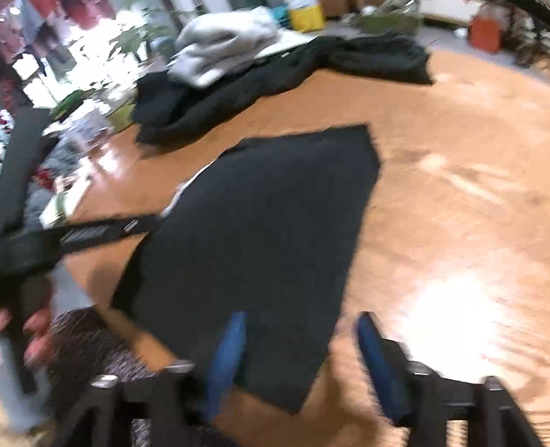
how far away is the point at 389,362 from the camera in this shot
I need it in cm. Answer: 7.6 centimeters
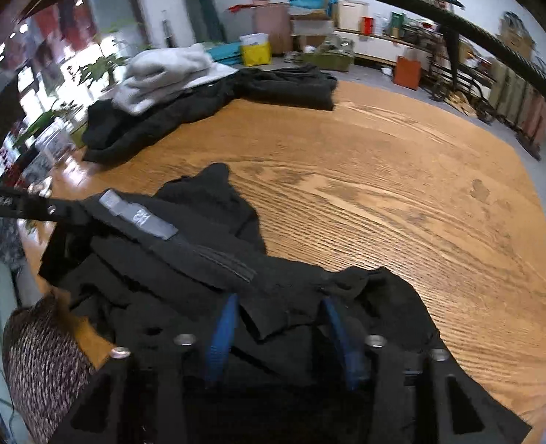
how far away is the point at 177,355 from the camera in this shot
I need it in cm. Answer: 6.2 centimeters
